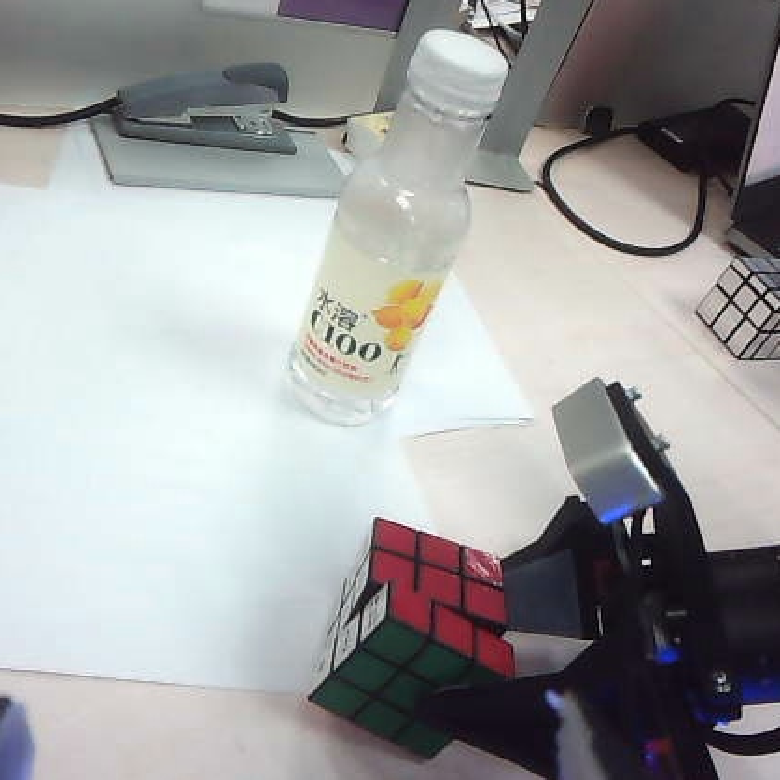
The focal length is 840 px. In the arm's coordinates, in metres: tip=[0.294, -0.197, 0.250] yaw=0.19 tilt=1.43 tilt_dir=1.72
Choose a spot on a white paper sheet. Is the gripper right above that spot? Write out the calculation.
White paper sheet: pixel (131, 407)
Going straight down, the gripper lands: below the picture
Gap right in the picture ≈ -0.060 m
Gap up in the picture ≈ 0.272 m
Picture right, in the arm's axes = (cos(yaw), sin(yaw)) = (cos(0.19), sin(0.19)) = (0.982, 0.189)
Picture up, in the arm's axes = (-sin(yaw), cos(yaw)) = (-0.189, 0.982)
Move = gap right × picture right + gap up × picture up = -0.060 × (0.982, 0.189) + 0.272 × (-0.189, 0.982) = (-0.110, 0.256) m
Goal = tip + move = (0.294, -0.197) + (-0.110, 0.256) = (0.184, 0.059) m
Length of the move = √((-0.110)² + 0.256²) = 0.279 m
Lined up (within 0.02 m)? 0.279 ≥ 0.02, so no
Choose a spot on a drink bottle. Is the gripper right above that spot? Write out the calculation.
Drink bottle: pixel (385, 277)
Going straight down, the gripper lands: below the picture
Gap right in the picture ≈ 0.044 m
Gap up in the picture ≈ 0.292 m
Picture right, in the arm's axes = (cos(yaw), sin(yaw)) = (cos(0.19), sin(0.19)) = (0.982, 0.189)
Picture up, in the arm's axes = (-sin(yaw), cos(yaw)) = (-0.189, 0.982)
Move = gap right × picture right + gap up × picture up = 0.044 × (0.982, 0.189) + 0.292 × (-0.189, 0.982) = (-0.012, 0.295) m
Goal = tip + move = (0.294, -0.197) + (-0.012, 0.295) = (0.282, 0.098) m
Length of the move = √((-0.012)² + 0.295²) = 0.295 m
Lined up (within 0.02 m)? 0.295 ≥ 0.02, so no
